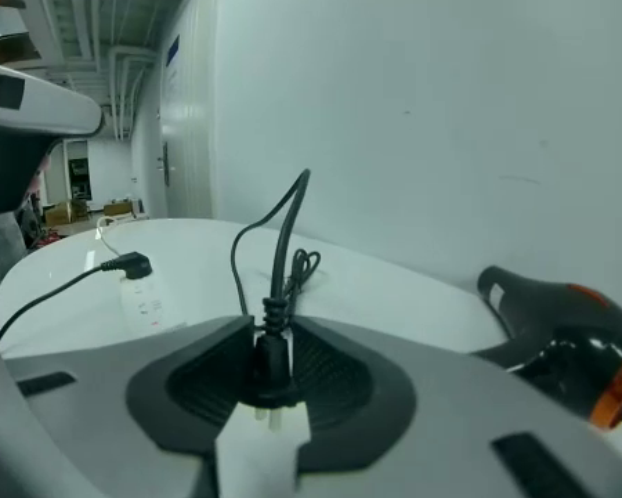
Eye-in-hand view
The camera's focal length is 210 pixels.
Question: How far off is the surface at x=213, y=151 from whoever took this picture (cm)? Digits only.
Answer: 64.5

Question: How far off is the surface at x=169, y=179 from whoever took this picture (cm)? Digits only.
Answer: 114.0

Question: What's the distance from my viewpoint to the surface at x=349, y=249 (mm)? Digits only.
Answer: 393

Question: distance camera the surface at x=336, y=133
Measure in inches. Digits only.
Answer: 13.4

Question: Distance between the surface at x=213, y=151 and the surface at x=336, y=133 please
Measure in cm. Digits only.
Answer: 51.9

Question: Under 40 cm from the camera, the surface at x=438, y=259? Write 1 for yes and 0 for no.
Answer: 1

